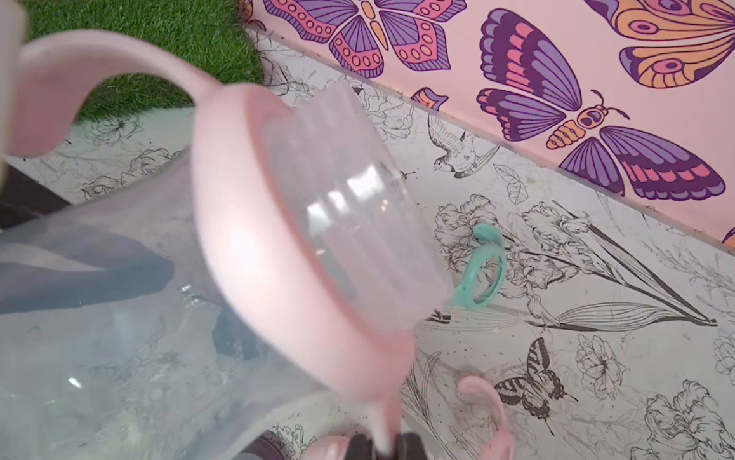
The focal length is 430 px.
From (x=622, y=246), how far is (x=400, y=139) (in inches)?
12.60

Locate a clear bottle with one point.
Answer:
[14,372]

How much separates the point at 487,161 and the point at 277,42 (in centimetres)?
35.9

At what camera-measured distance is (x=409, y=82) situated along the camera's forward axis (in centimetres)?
64.8

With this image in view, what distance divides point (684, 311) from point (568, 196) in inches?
7.39

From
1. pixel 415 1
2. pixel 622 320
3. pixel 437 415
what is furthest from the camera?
pixel 415 1

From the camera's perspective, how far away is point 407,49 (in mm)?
614

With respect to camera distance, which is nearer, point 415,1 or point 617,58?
point 617,58

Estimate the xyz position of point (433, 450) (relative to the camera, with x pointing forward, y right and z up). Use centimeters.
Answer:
(38.7, 6.0, -18.4)

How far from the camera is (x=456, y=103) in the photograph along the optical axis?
637 mm

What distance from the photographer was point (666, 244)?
22.08 inches

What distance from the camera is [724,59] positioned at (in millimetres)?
462

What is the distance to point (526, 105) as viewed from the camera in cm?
59.5

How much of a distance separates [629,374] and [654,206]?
0.902 ft

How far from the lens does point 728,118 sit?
1.635 ft

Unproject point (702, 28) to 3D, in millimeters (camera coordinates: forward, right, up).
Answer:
(452, 369, 207)

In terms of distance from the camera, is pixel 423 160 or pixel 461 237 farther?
pixel 423 160

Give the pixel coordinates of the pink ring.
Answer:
(246, 251)

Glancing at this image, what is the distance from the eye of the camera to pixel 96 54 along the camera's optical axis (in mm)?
94
